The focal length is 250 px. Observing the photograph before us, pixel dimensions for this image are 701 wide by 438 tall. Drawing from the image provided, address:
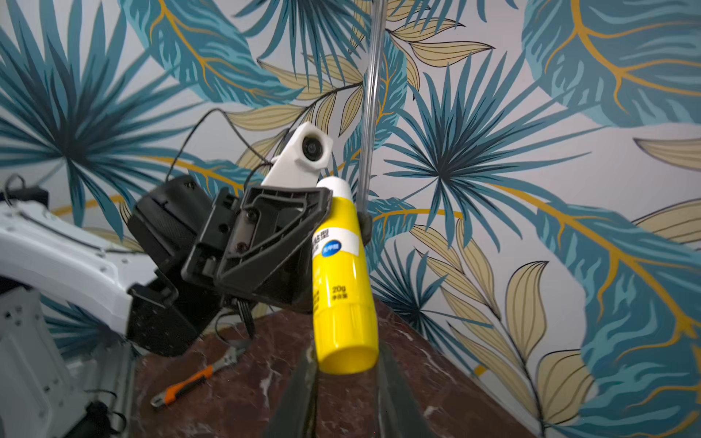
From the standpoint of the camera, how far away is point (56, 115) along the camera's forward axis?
0.47 metres

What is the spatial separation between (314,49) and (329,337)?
786mm

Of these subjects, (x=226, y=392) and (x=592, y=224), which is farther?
(x=226, y=392)

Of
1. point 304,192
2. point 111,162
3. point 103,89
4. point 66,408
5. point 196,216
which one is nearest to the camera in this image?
point 304,192

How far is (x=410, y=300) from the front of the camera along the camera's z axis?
2.689 ft

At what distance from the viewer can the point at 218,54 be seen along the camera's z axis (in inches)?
22.93

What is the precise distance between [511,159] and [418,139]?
0.26 m

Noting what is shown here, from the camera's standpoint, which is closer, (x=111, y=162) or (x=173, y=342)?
(x=173, y=342)

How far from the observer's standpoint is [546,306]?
51.7cm

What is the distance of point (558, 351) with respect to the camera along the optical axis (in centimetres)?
50.6

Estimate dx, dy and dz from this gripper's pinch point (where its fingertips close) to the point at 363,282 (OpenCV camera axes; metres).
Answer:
(0.007, -0.026, 0.003)

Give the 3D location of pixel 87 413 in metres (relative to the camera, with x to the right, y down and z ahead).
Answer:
(-0.371, 0.267, 0.355)

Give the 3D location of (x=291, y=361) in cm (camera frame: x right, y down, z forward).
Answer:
(-13.8, 35.5, 64.0)

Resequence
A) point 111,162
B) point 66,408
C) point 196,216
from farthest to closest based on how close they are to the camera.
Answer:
point 111,162, point 66,408, point 196,216

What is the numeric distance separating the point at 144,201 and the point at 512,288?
0.68m

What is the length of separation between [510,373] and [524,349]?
0.08m

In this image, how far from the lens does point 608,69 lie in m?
0.41

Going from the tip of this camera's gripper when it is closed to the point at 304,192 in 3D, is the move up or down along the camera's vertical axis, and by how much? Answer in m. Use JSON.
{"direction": "up", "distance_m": 0.062}

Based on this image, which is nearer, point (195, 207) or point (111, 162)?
point (195, 207)

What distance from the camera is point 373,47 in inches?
31.20

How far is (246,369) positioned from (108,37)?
0.73 meters

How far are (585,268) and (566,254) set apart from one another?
0.112ft

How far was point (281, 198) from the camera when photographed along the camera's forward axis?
0.15 meters

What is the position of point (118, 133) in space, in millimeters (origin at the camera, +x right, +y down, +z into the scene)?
(-485, -164, 527)

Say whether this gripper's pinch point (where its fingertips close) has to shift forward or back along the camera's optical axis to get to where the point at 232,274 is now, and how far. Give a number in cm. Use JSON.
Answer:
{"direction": "forward", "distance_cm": 4.3}

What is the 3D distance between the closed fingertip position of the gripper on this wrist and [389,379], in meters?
0.03

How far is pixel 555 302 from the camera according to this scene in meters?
0.50
